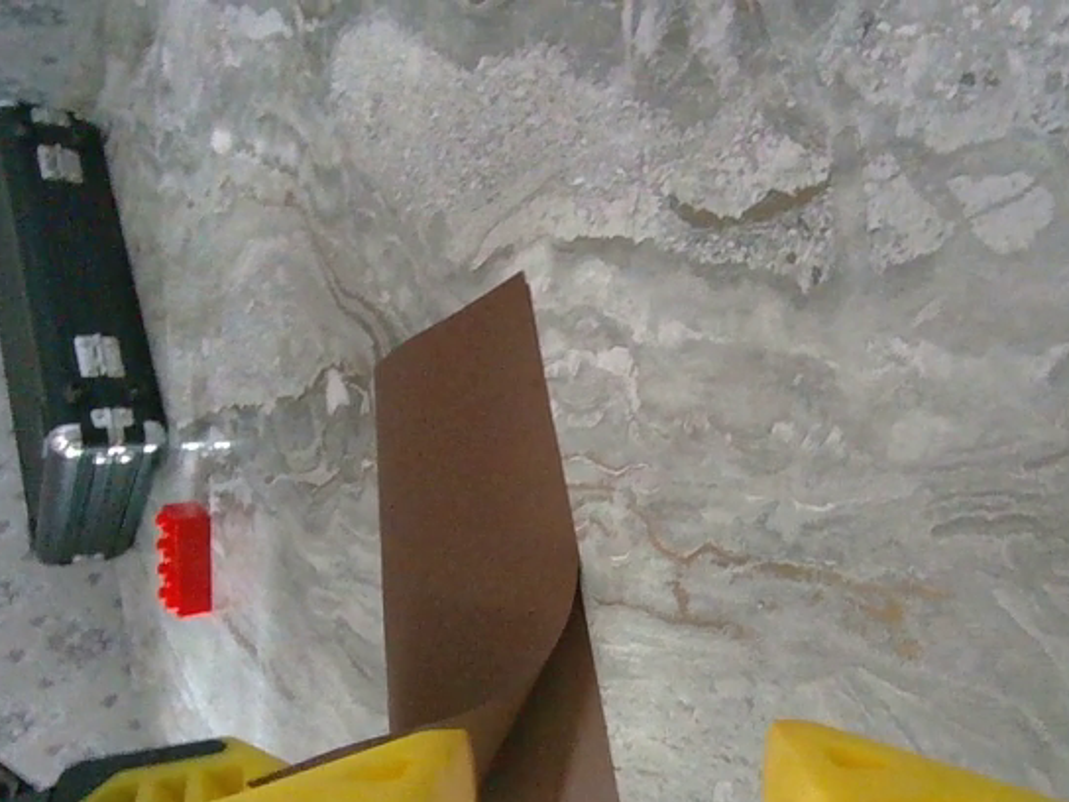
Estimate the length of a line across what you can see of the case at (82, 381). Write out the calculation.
True span ≈ 33.9 cm
Endpoints: (39, 109), (110, 556)
Span in the image = √((110 - 39)² + (556 - 109)²) = 453 px
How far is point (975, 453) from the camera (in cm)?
12.6
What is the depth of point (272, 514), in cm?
37.7
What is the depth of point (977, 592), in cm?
12.8
